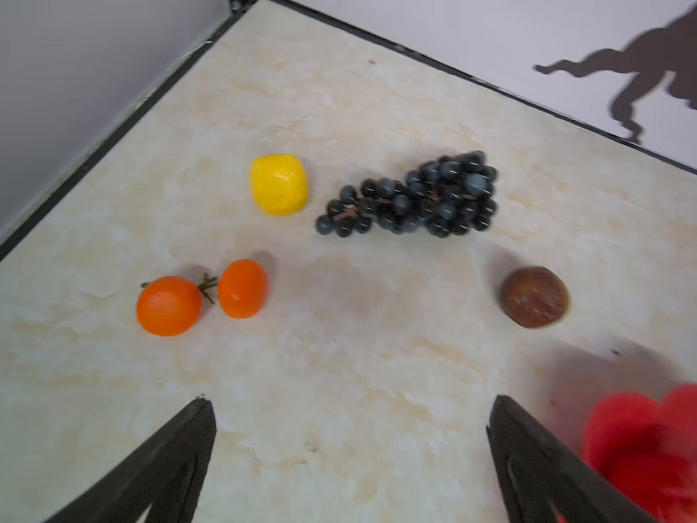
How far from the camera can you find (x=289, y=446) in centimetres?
21.9

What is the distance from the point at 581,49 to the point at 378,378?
46.3cm

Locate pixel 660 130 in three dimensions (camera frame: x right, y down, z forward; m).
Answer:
(0.447, -0.175, 0.414)

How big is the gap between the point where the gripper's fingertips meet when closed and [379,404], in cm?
15.5

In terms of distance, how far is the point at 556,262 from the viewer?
31.2 cm

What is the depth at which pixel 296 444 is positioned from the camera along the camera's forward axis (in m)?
0.22

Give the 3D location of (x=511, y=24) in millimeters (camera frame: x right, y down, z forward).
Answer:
(213, -291, 373)

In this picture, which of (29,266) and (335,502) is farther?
(29,266)

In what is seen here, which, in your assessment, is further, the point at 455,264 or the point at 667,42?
the point at 667,42

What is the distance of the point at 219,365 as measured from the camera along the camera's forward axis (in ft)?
0.76

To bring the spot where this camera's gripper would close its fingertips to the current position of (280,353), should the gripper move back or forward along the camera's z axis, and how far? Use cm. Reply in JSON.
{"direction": "forward", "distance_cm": 14.4}

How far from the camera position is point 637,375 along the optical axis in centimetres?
27.7

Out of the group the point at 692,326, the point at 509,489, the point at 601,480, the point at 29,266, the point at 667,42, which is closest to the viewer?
the point at 601,480

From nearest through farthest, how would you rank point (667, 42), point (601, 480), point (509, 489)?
point (601, 480) < point (509, 489) < point (667, 42)

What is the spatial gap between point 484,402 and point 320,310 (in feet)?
0.51

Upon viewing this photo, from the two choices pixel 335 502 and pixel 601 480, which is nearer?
pixel 601 480

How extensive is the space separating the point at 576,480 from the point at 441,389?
19.5 centimetres

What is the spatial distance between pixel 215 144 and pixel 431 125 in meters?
0.25

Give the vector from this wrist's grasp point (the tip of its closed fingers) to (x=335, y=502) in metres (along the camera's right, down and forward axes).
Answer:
(-0.009, 0.111, 0.114)

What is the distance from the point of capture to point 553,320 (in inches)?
9.81

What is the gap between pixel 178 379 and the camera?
0.22 metres

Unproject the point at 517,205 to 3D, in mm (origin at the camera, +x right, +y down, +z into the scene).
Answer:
(193, -60, 333)

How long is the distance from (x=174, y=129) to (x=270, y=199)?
6.02 inches

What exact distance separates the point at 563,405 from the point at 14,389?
1.394ft

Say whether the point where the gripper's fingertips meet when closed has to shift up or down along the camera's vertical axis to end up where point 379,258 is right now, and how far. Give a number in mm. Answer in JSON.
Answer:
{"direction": "up", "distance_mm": 51}

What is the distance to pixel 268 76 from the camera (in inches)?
13.88

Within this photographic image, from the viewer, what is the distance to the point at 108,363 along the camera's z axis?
8.70 inches
